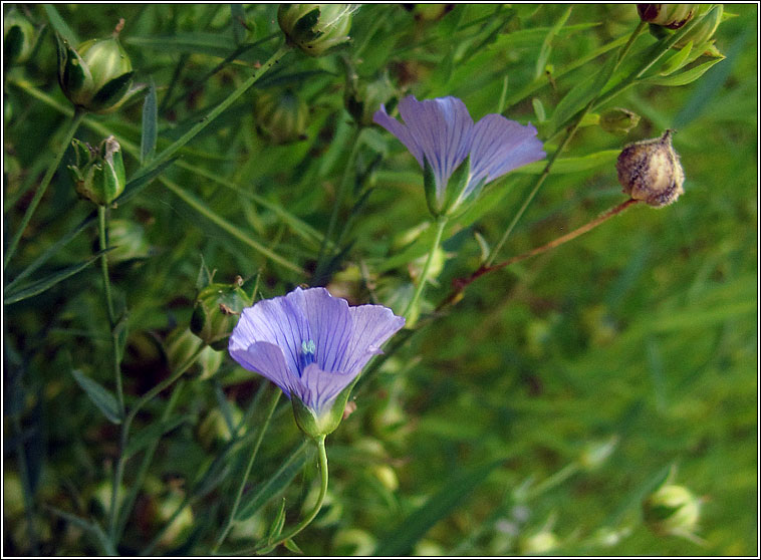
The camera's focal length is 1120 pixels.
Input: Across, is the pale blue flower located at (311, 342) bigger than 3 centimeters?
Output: no
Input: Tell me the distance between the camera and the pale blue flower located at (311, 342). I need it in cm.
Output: ~11.6 centimeters
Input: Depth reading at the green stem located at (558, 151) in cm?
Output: ~13.1 centimeters
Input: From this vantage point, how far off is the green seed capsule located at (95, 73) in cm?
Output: ~12.2 centimeters
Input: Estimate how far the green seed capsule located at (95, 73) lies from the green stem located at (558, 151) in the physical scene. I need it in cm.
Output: ~5.3 centimeters
